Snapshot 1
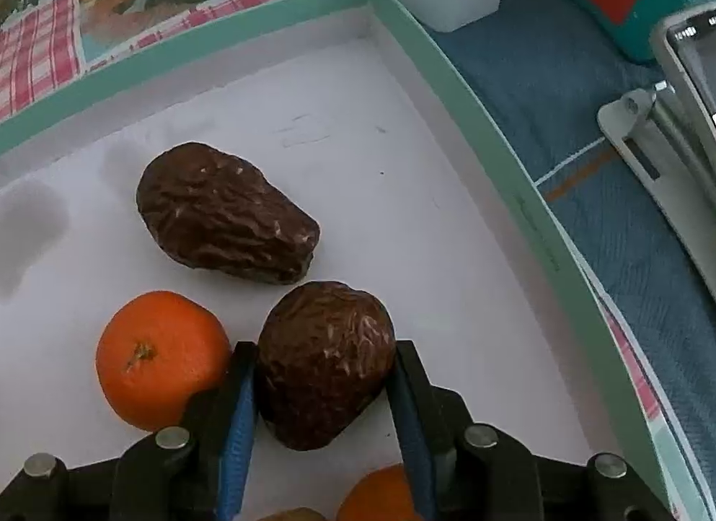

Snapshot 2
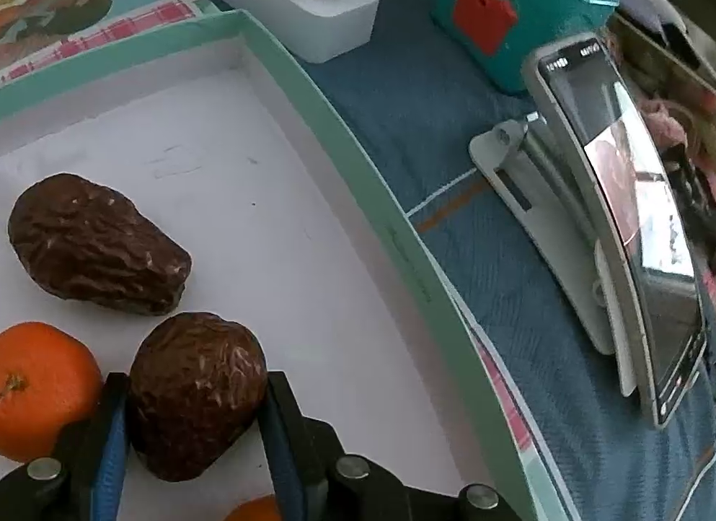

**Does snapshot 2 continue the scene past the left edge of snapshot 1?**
no

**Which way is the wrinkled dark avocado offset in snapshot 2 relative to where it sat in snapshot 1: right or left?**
left

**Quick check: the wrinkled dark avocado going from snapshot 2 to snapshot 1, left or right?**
right

